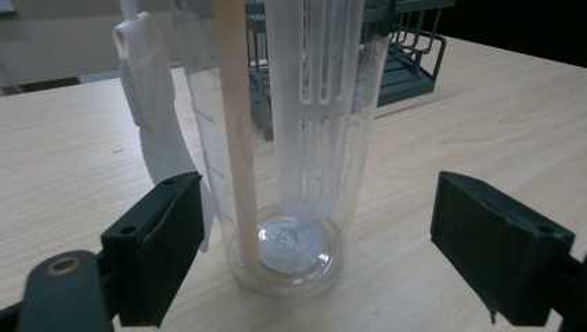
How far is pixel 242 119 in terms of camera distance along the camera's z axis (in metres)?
0.100

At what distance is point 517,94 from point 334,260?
13.81 inches

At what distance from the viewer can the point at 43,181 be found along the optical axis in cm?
22.7

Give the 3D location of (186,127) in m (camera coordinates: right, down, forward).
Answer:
(-0.107, -0.038, 0.299)

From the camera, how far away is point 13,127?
29.3 cm

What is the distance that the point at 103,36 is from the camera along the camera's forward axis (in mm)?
1303

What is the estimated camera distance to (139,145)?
270mm

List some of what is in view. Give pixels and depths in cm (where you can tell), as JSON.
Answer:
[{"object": "white slotted insert", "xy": [314, 104]}, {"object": "rack", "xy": [407, 62], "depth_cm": 36.4}, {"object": "white strap", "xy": [157, 116], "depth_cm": 10.0}, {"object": "tumbler", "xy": [291, 158]}, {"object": "pale straw", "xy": [238, 139], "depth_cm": 10.5}]

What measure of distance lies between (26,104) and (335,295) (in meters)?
0.398

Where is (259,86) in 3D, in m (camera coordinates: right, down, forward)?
(-0.011, -0.025, 0.095)

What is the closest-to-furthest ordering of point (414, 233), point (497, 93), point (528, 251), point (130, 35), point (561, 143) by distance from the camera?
point (528, 251)
point (130, 35)
point (414, 233)
point (561, 143)
point (497, 93)

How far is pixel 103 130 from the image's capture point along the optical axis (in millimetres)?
292

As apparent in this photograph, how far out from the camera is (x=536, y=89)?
372 mm

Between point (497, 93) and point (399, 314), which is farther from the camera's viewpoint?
point (497, 93)

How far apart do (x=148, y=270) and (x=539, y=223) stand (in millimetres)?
87

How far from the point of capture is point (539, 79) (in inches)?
15.76

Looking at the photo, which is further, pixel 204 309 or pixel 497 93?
pixel 497 93

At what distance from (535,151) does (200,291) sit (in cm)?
29.3
